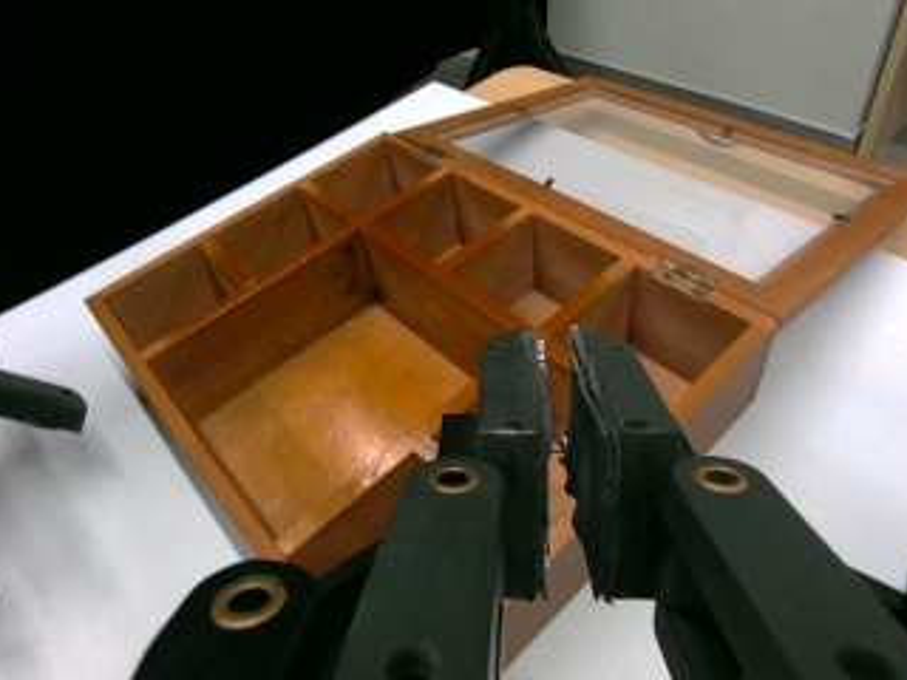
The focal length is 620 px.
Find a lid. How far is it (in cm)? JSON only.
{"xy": [755, 205], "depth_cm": 35.8}
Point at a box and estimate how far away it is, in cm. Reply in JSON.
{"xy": [571, 233], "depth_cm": 29.3}
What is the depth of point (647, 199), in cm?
37.7
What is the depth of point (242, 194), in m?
0.446
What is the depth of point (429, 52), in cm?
133.6
